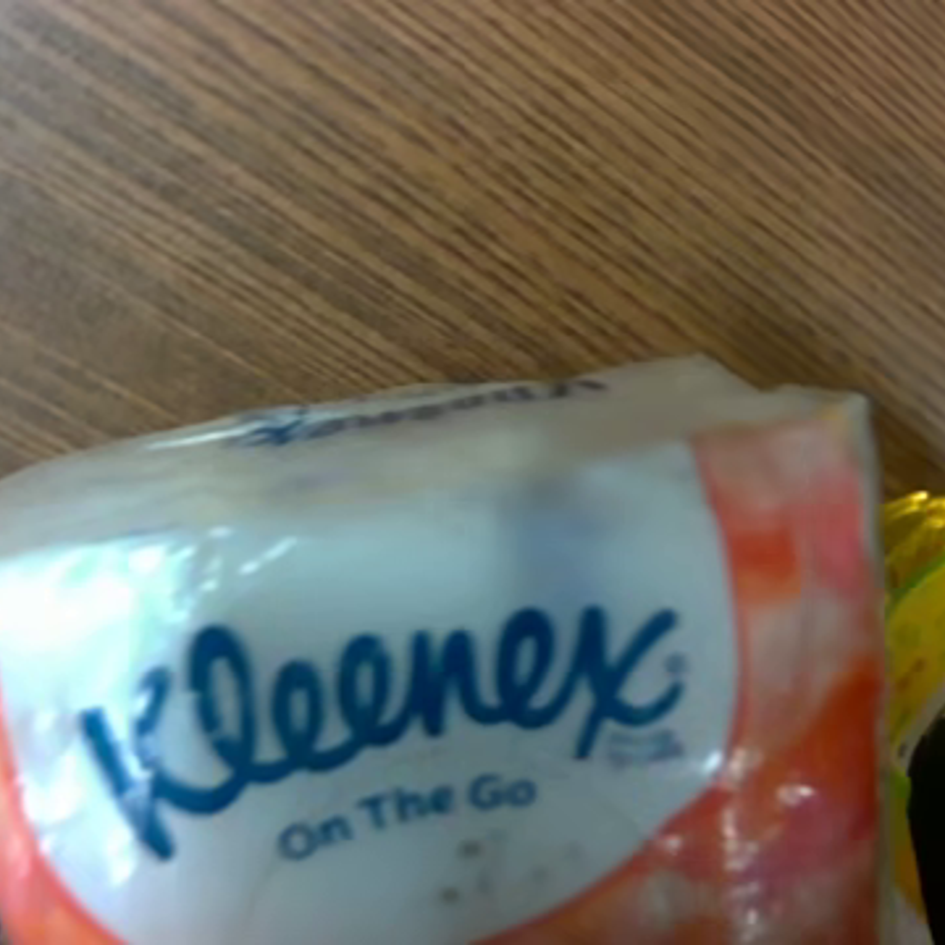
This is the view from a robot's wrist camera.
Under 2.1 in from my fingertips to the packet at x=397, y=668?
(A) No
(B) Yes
(B)
